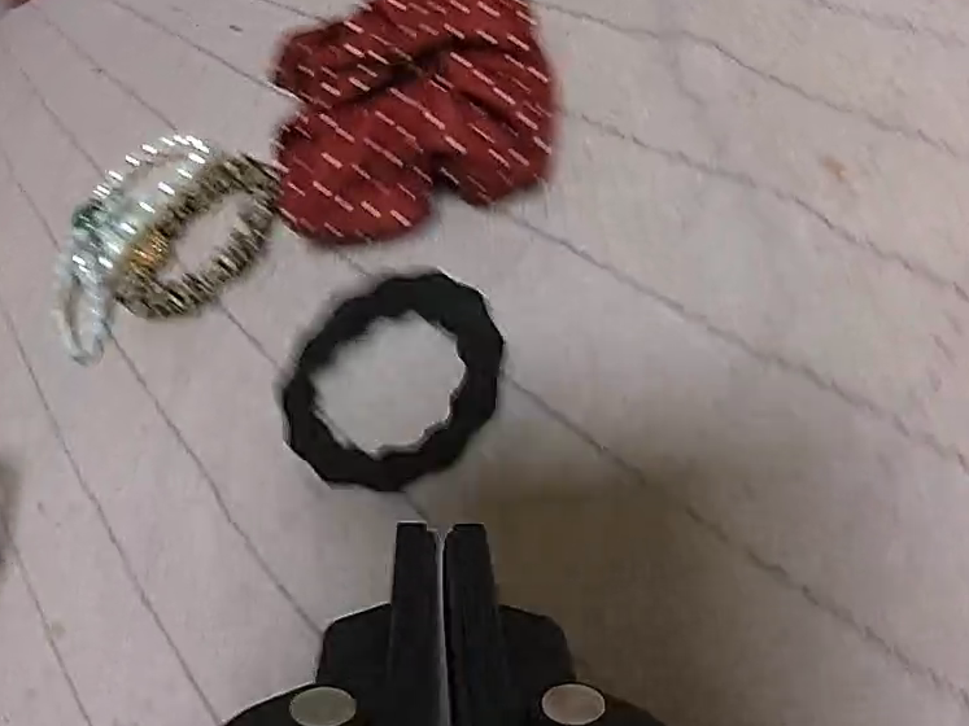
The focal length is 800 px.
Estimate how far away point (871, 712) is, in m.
0.104
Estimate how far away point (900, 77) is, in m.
0.159
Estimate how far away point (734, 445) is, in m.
0.140
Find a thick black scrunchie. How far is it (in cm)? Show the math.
Location: (433, 294)
Edges: (320, 476), (471, 287)
Apparent span = √((471 − 320)² + (476 − 287)²) = 242 px
Real span ≈ 5.7 cm
Distance from the camera = focal length × real span ÷ apparent span = 800 × 5.7 ÷ 242 = 18.8 cm
